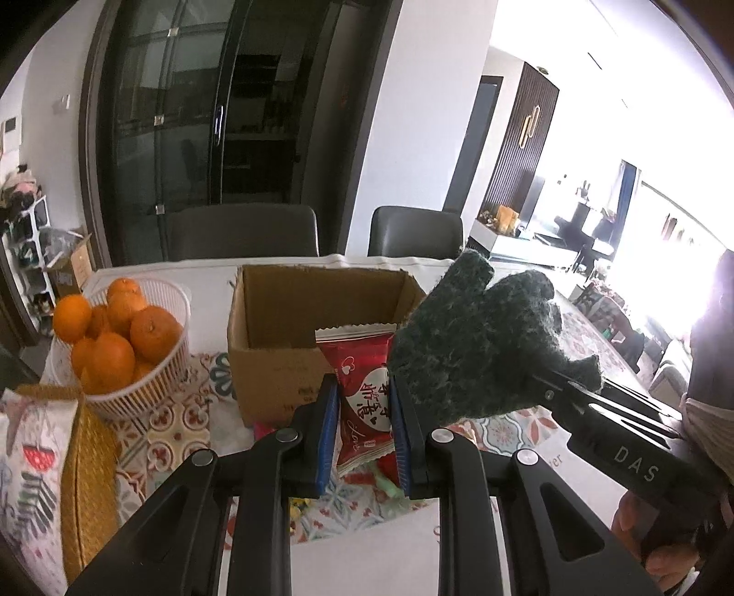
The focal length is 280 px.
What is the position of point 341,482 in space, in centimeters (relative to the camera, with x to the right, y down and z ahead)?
(-2.6, 20.3, 29.2)

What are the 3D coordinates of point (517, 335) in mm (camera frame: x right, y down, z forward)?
(79, 12, 130)

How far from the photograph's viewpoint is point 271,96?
2.40m

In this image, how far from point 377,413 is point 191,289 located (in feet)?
1.75

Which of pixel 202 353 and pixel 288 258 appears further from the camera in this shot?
pixel 288 258

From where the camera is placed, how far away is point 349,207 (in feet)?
4.87

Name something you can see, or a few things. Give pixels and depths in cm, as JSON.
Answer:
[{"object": "white heart label", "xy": [364, 399], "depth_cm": 11.1}, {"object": "patterned tablecloth", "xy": [336, 512], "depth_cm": 26.1}]

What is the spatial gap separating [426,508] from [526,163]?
3324 millimetres

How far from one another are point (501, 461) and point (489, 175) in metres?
3.12

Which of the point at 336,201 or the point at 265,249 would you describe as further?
the point at 336,201

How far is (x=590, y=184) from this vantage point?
2718 mm

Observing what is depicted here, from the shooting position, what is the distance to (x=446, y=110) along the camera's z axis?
4.054 ft

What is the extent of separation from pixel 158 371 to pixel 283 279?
201 mm

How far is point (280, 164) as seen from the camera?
2771 mm

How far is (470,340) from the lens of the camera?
0.14 meters

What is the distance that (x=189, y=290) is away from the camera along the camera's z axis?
495 mm

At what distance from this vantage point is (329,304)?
397mm

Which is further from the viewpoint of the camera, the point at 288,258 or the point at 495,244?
the point at 495,244
